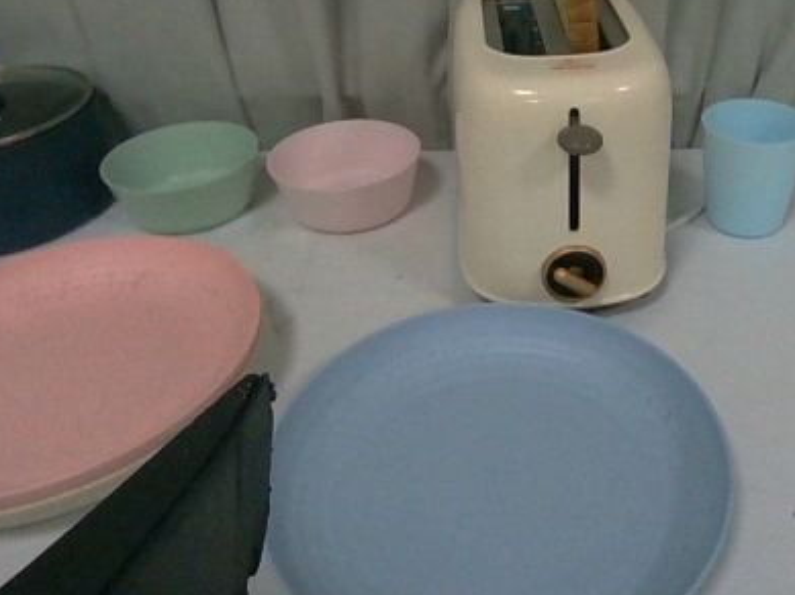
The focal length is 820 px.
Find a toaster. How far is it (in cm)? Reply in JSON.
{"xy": [560, 129], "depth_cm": 45.0}
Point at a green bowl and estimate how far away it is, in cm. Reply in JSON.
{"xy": [189, 191], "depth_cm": 60.3}
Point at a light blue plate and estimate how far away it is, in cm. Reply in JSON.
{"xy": [501, 477], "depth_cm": 40.8}
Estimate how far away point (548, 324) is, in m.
0.484
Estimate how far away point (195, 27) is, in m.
0.655
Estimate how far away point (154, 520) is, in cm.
7.7
